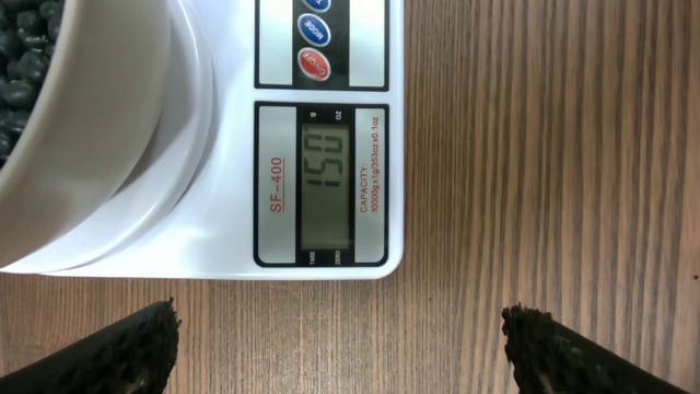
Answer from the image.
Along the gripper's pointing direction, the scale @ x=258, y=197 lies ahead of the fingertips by 6.0 cm.
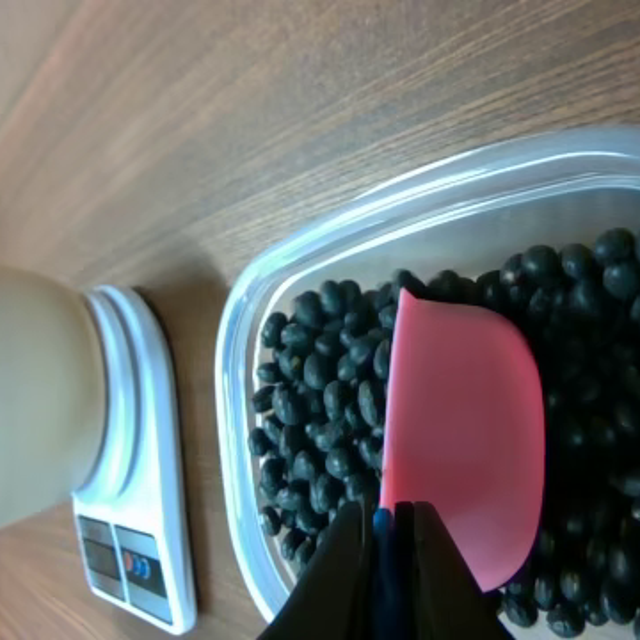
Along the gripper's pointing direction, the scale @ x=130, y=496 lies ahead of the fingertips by 20.5 cm.
